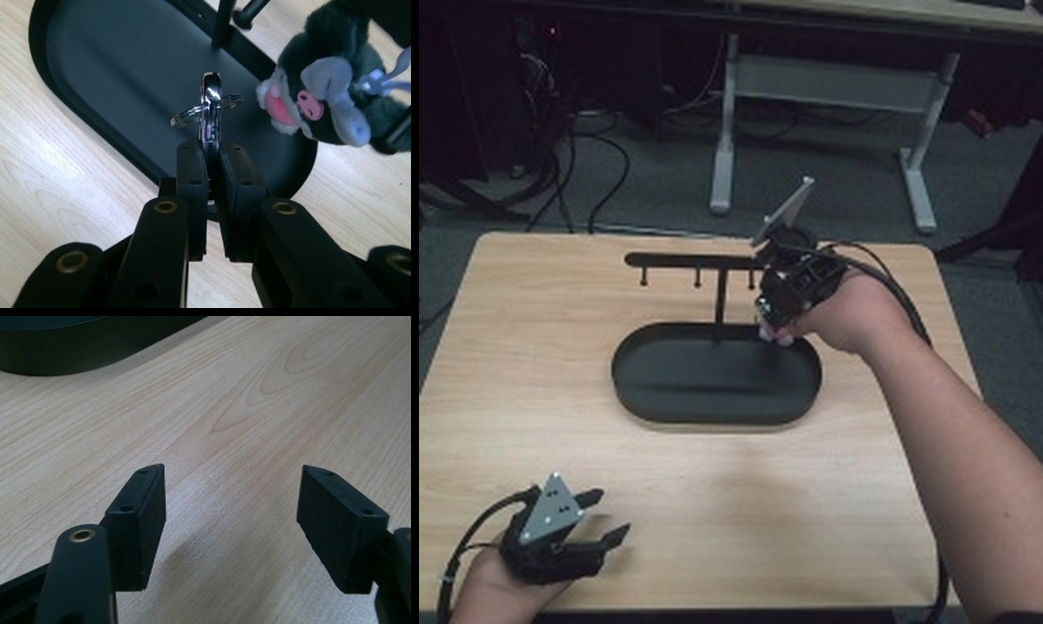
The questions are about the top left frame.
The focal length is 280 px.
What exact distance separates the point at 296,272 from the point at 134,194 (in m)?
0.242

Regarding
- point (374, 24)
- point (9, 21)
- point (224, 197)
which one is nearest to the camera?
point (224, 197)

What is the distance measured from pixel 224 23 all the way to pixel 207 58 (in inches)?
1.70

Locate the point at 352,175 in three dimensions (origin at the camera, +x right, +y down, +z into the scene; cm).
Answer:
(14.9, 2.2, 29.4)

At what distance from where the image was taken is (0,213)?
271 mm

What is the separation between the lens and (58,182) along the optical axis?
27.5cm

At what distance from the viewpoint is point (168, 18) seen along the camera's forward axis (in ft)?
0.917

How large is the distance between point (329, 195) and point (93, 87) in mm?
264

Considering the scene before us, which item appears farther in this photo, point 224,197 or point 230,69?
point 230,69

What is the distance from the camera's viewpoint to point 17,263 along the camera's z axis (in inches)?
10.74

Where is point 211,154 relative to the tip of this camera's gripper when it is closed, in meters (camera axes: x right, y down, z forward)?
(0.001, -0.008, -0.007)

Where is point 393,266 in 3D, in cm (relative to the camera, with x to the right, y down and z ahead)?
(3.8, 2.3, 6.0)

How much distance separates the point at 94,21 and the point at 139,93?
0.283 feet

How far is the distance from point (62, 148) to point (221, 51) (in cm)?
19.0

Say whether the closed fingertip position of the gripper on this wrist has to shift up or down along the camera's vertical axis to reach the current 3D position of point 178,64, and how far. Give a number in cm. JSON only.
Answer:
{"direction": "up", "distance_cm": 9.9}

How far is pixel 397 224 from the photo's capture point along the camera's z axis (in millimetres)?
298

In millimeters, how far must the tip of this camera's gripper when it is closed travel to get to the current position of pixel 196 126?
174

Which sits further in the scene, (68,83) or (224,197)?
(68,83)

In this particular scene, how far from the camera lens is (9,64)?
0.885 ft

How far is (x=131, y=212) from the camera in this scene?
0.280m

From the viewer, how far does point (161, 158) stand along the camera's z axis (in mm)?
280

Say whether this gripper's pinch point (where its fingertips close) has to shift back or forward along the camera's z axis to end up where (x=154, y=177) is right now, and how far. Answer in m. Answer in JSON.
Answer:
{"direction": "forward", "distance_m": 0.166}

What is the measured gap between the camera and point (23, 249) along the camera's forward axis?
0.273m

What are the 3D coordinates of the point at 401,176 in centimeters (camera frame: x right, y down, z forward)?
(19.9, 2.3, 29.8)

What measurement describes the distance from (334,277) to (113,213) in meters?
0.257

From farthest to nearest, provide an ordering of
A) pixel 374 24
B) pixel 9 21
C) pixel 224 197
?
pixel 374 24 → pixel 9 21 → pixel 224 197
